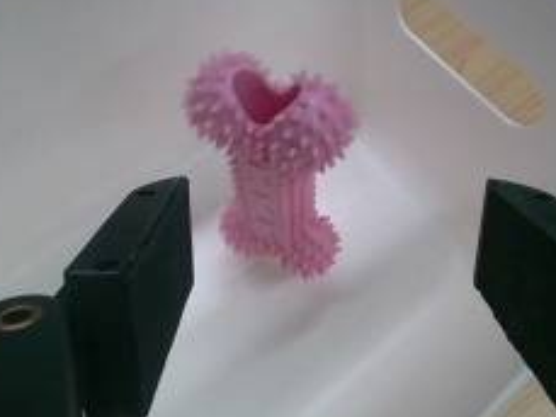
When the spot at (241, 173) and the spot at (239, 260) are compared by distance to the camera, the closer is the spot at (241, 173).
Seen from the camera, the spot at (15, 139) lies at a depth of 8 inches.
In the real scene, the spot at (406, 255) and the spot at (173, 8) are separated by 7 inches, point to point.
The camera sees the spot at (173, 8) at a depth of 8 inches.
